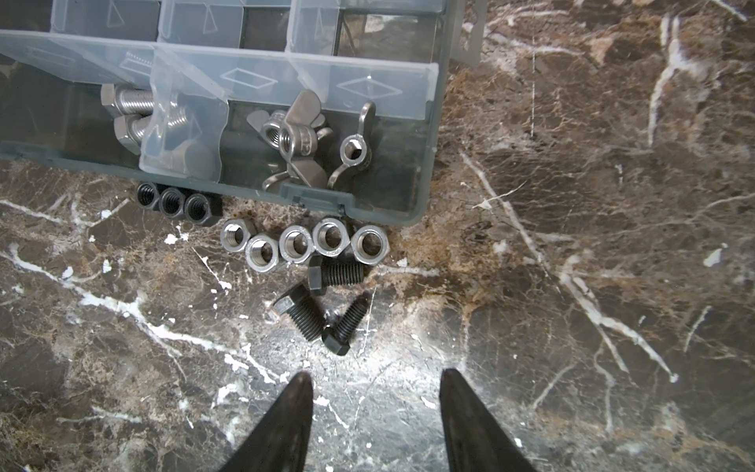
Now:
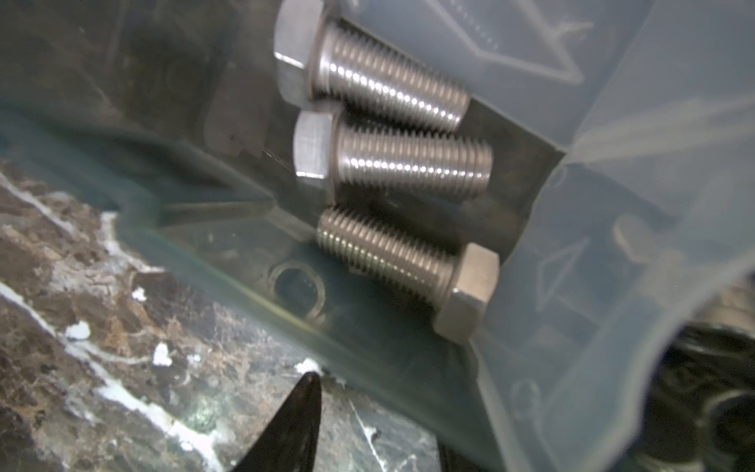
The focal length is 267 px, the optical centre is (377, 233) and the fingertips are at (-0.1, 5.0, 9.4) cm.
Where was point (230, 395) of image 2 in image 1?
[140, 272]
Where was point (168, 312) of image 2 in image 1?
[105, 241]
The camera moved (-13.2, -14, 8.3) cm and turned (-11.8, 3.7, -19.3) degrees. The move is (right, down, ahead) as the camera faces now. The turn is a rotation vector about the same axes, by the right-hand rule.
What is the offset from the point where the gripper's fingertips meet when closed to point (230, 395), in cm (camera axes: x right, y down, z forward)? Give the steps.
Same point in image 1: (140, 272)
Lens distortion: small
Without the rotation = (140, 272) rotated by (11.8, -3.7, 19.3) degrees = (111, 128)
Disparity in y = 128 - 395 = -267 px
Pixels from centre = 128 - 233 = -105 px
Depth = (focal length * move down - pixels from centre * move ahead) / disparity = (267 * (-14) - (-105) * 8.3) / (-267) = (-3738 - (-871.5)) / (-267) = -2866.5 / (-267) = 10.7 cm
Right of the camera ~ -6.0 cm
Down from the camera ~ 6.1 cm
Offset = (right, down, depth) - fingertips = (-6.0, 6.1, 10.7) - (-0.1, 5.0, 9.4) = (-5.9, 1.1, 1.3) cm
Would closing now pinch that exact spot? no
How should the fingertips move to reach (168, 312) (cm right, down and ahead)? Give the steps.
Same point in image 1: (105, 241)
Lens distortion: small
Without the rotation = (105, 241) rotated by (11.8, -3.7, 19.3) degrees = (75, 79)
Disparity in y = 79 - 312 = -233 px
Pixels from centre = 79 - 233 = -154 px
Depth = (focal length * move down - pixels from centre * move ahead) / disparity = (267 * (-14) - (-154) * 8.3) / (-233) = (-3738 - (-1278.2)) / (-233) = -2459.8 / (-233) = 10.6 cm
Right of the camera ~ -8.4 cm
Down from the camera ~ 3.0 cm
Offset = (right, down, depth) - fingertips = (-8.4, 3.0, 10.6) - (-0.1, 5.0, 9.4) = (-8.3, -2.0, 1.2) cm
Would closing now pinch that exact spot? no
